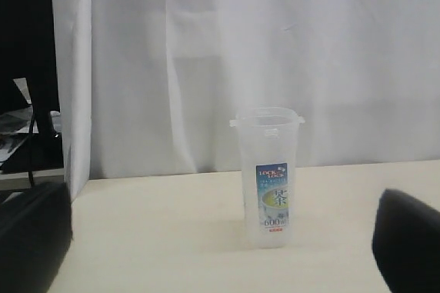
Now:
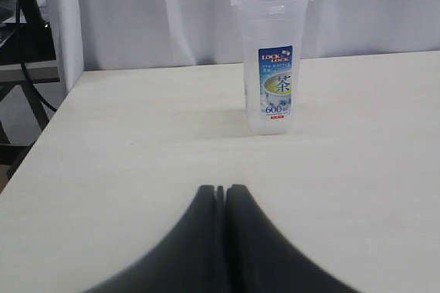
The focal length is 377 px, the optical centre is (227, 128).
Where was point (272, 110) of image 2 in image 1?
[271, 223]
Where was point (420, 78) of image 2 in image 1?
[413, 188]
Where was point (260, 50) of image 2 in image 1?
[257, 166]
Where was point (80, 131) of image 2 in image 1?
[80, 243]
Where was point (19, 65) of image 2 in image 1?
[27, 174]
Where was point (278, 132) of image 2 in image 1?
[277, 245]
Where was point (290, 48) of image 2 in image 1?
[285, 164]
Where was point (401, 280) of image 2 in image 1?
out of view
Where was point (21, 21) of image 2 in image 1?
[34, 131]
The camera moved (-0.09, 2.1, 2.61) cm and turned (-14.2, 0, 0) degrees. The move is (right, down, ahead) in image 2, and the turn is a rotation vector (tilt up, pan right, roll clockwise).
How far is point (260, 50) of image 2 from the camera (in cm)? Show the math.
Same point in image 1: (257, 166)
Lens distortion: small
With the camera's turn undone = (257, 166) rotated by (14.2, 0, 0) degrees = (257, 72)
Shift in y = 72 - 50 = 22 px
Pixels from centre = 72 - 128 = -56 px
Depth = (focal length × move down - pixels from centre × move ahead) / shift = (377 × 2.1 - (-56) × 2.61) / 22 = (791.7 - (-146.16)) / 22 = 937.86 / 22 = 42.6 cm
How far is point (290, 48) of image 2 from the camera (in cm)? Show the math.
Same point in image 1: (285, 164)
Lens distortion: small
With the camera's turn undone = (285, 164) rotated by (14.2, 0, 0) degrees = (285, 70)
Shift in y = 70 - 48 = 22 px
Pixels from centre = 70 - 128 = -58 px
Depth = (focal length × move down - pixels from centre × move ahead) / shift = (377 × 2.1 - (-58) × 2.61) / 22 = (791.7 - (-151.38)) / 22 = 943.08 / 22 = 42.9 cm
